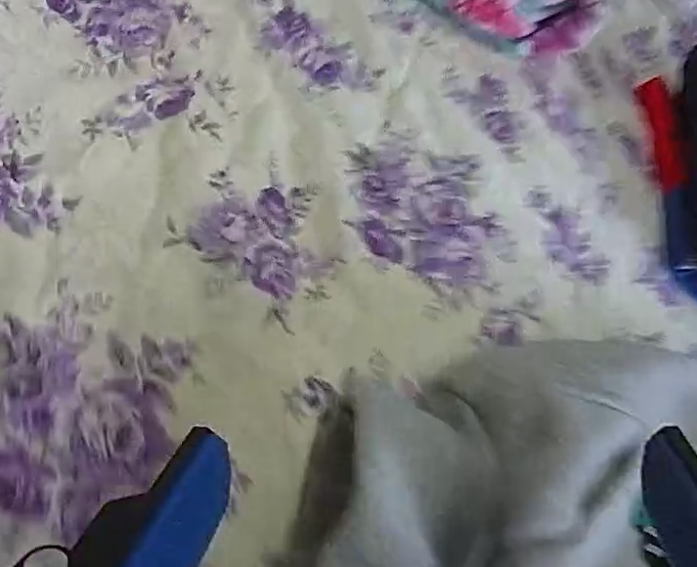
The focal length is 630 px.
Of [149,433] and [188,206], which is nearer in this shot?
[149,433]

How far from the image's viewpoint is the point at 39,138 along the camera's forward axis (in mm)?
184

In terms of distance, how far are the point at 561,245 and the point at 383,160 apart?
10.6 cm

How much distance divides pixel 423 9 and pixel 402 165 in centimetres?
11.8

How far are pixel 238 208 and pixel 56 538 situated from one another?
0.404ft

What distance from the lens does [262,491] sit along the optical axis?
0.576ft

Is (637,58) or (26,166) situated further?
(637,58)

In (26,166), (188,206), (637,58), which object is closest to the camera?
(26,166)

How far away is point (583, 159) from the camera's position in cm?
36.1

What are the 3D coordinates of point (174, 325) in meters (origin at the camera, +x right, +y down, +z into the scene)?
(-0.053, 0.013, 0.186)

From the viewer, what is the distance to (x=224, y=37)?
241 millimetres

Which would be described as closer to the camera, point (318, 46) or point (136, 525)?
point (136, 525)

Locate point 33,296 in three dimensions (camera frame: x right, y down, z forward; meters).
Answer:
(-0.091, 0.004, 0.165)

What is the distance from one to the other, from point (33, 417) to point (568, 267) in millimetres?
247

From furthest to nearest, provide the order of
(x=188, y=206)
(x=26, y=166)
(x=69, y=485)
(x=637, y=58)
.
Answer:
(x=637, y=58)
(x=188, y=206)
(x=26, y=166)
(x=69, y=485)

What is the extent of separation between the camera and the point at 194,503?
9.7cm

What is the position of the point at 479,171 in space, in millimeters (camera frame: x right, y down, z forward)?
(59, -51, 279)

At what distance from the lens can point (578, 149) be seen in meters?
0.362

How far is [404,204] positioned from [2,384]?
0.165 metres

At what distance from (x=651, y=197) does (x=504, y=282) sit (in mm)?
218

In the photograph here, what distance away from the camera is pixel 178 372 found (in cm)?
18.1

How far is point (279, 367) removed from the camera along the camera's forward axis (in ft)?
0.648

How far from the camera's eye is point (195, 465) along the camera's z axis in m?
0.100
